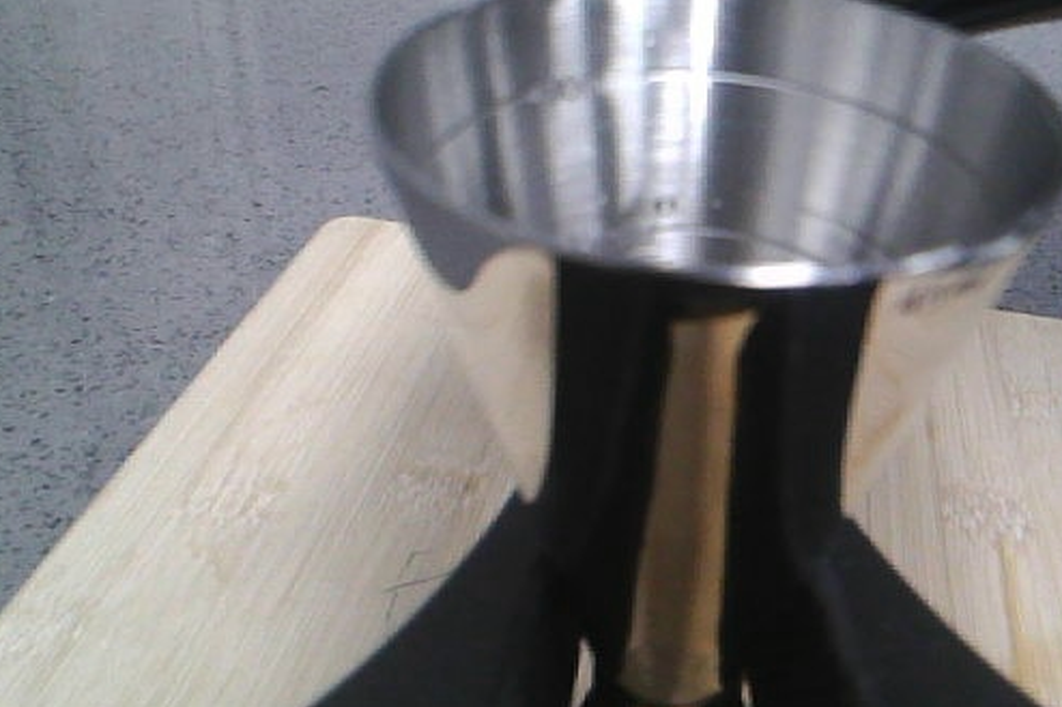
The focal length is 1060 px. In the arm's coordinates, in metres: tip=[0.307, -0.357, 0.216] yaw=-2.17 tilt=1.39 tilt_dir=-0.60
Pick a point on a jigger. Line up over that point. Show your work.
Jigger: pixel (714, 218)
Going straight down, the gripper lands at: (670, 529)
Error right in the image ~ 0.002 m
Error up in the image ~ 0.000 m
Image right, in the arm's axes = (cos(yaw), sin(yaw)) = (cos(-2.17), sin(-2.17)) = (-0.564, -0.826)
Image up, in the arm's axes = (-sin(yaw), cos(yaw)) = (0.826, -0.564)
Move = error right * image right + error up * image up = 0.002 * (-0.564, -0.826) + 0.000 * (0.826, -0.564) = (-0.001, -0.002) m
Target = tip + move = (0.307, -0.357) + (-0.001, -0.002) = (0.306, -0.359) m
Distance to move = sqrt((-0.001)**2 + (-0.002)**2) = 0.002 m
Already lined up (within 0.02 m)? 0.002 < 0.02, so yes
